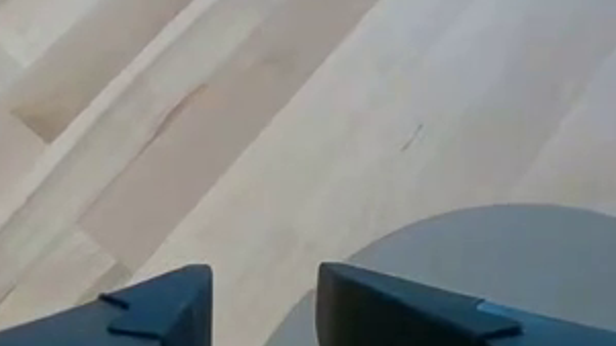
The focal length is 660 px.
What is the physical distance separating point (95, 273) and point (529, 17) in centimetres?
33.0

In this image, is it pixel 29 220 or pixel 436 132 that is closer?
pixel 29 220

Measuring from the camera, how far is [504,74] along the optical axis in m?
0.454

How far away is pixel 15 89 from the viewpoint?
1.302ft

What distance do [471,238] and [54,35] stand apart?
11.40 inches

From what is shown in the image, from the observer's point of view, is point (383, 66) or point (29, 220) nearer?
point (29, 220)

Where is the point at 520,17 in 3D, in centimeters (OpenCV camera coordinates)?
(14.0, -10.4, 47.3)

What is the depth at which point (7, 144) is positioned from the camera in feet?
1.259

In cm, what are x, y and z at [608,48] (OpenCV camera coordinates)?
(19.5, -8.2, 47.4)

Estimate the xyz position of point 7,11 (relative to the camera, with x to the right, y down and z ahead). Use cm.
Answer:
(-19.8, -10.7, 41.5)

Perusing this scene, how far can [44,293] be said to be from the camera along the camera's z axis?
1.172ft

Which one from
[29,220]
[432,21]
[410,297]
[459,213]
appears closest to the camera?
[410,297]

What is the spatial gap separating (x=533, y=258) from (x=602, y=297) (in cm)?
4.3

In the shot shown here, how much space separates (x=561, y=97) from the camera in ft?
1.492

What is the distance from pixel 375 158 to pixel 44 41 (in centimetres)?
22.4

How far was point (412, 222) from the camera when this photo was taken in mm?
408

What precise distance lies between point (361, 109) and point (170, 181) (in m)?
0.128

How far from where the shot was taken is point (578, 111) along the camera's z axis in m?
0.453

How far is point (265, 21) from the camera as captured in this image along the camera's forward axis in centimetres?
44.2

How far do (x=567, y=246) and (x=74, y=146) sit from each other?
0.986 ft

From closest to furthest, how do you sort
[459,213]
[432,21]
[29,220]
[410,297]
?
[410,297] < [29,220] < [459,213] < [432,21]

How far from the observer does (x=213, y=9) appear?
17.31 inches

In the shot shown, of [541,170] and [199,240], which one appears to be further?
[541,170]
